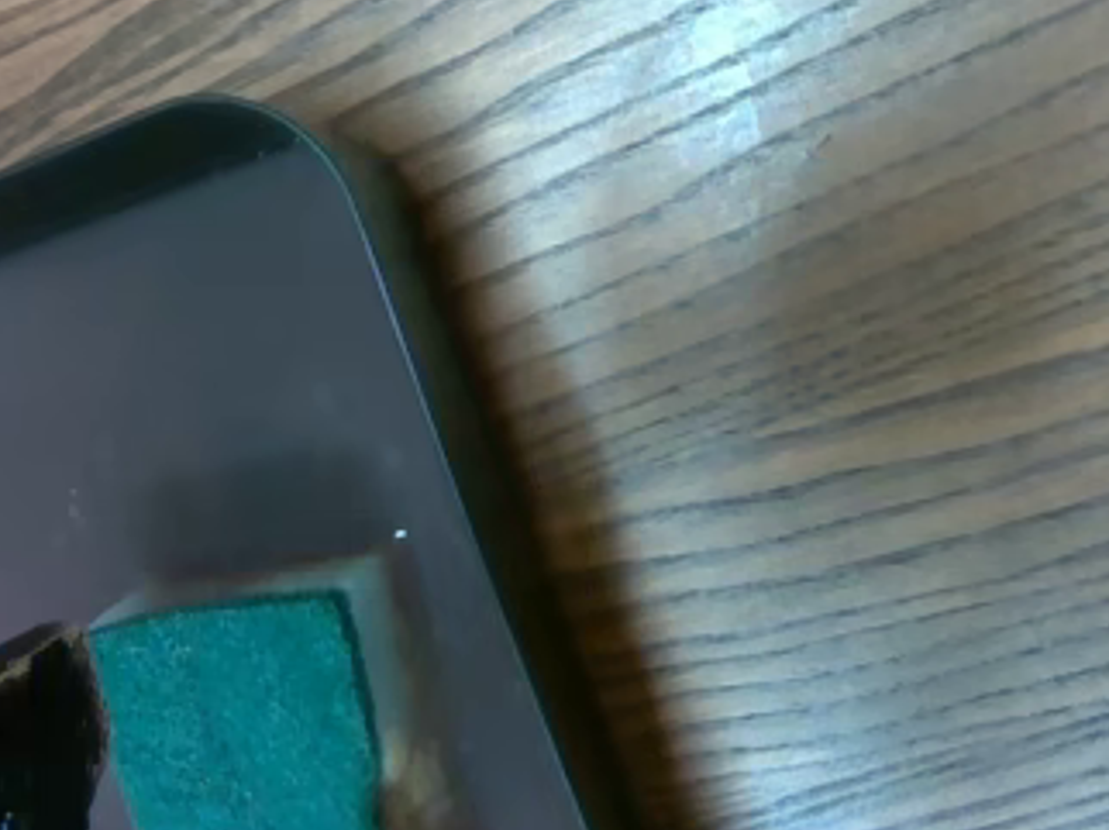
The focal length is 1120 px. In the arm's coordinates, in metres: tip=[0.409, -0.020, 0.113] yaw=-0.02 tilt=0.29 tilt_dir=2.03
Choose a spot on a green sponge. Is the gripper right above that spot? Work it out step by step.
Green sponge: pixel (232, 676)
Spot straight below the gripper: (721, 360)
Offset right in the picture ~ -0.088 m
Offset up in the picture ~ -0.058 m
Picture right, in the arm's axes = (cos(yaw), sin(yaw)) = (cos(-0.02), sin(-0.02)) = (1.000, -0.020)
Picture up, in the arm's axes = (-sin(yaw), cos(yaw)) = (0.020, 1.000)
Move = offset right * picture right + offset up * picture up = -0.088 * (1.000, -0.020) + (-0.058) * (0.020, 1.000) = (-0.089, -0.056) m
Target = tip + move = (0.409, -0.020) + (-0.089, -0.056) = (0.320, -0.076) m
Length of the move = sqrt((-0.089)**2 + (-0.056)**2) = 0.105 m
Lined up (within 0.02 m)? 0.105 >= 0.02, so no
